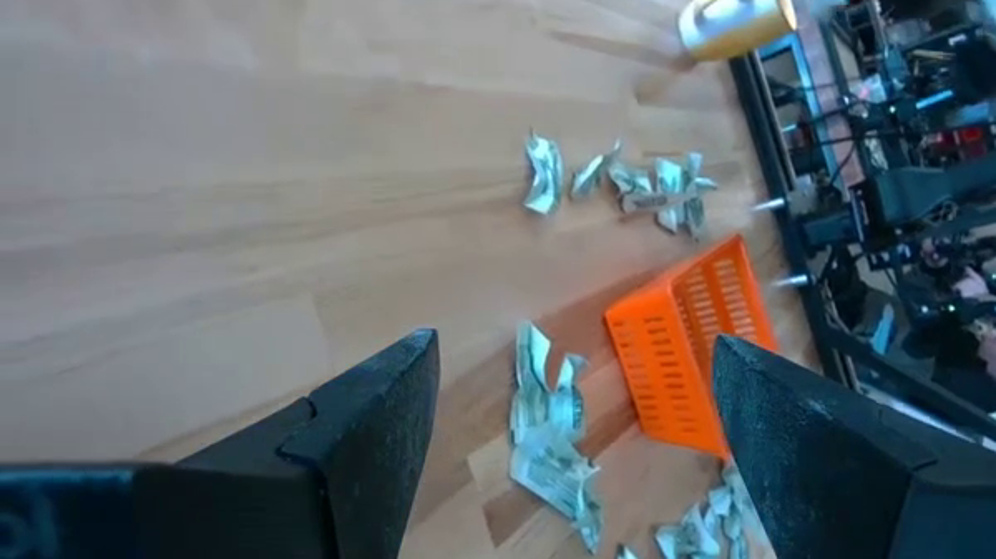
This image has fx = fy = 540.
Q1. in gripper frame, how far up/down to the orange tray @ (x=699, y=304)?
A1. 12.3 cm down

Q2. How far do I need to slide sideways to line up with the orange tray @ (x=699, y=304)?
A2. 12.4 cm to the right

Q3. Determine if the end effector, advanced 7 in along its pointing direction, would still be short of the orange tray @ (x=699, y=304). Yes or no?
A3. Yes

